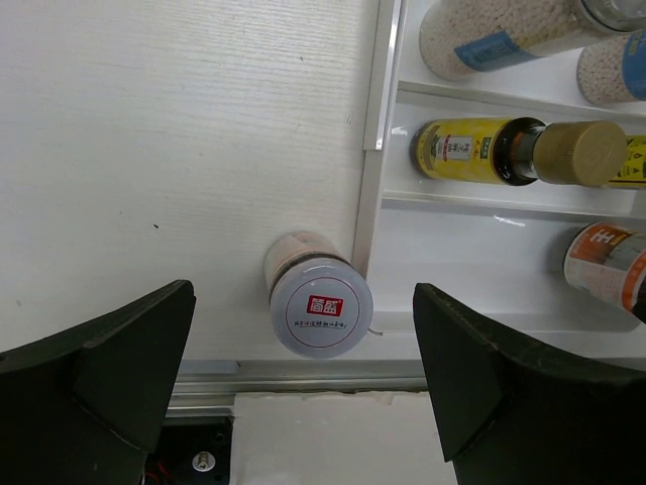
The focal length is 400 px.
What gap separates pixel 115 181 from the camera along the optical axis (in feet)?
0.929

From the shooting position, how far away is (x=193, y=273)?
0.308m

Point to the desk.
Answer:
(152, 153)

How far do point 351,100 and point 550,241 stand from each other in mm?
220

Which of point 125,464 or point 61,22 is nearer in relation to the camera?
point 125,464

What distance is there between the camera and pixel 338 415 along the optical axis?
35.5 centimetres

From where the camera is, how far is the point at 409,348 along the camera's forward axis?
0.358 metres

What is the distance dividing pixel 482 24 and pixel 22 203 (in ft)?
1.048

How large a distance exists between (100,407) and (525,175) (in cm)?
21.0

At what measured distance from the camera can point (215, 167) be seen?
293 millimetres

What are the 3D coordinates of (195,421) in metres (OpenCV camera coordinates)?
(-0.102, 0.149, 0.335)

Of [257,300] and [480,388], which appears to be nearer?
[480,388]

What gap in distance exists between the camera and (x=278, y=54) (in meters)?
0.284

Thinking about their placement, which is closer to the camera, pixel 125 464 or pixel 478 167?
pixel 125 464

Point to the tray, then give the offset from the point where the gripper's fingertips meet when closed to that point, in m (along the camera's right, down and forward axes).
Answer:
(453,263), offset (0.125, -0.002, 0.192)

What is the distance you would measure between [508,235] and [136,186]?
30.6 centimetres

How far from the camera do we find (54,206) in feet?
0.917

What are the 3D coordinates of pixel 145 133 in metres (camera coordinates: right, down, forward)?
(-0.120, -0.080, 0.280)

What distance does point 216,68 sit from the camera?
278 mm
